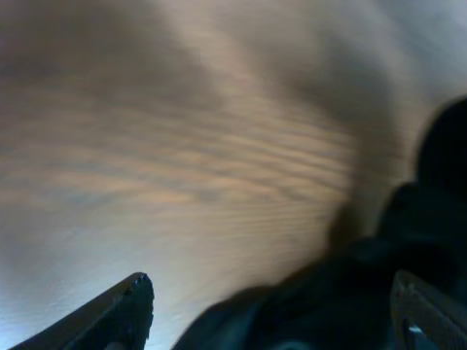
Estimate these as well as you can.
How far is the black fabric at x=335, y=309 displaced sideways from the gripper fingers? Tell me briefly.
=> 5.7 centimeters right, approximately.
how far till the fingertips are even with the black fabric at x=335, y=309
Tell me briefly.
=> The black fabric at x=335, y=309: 11.1 centimeters.
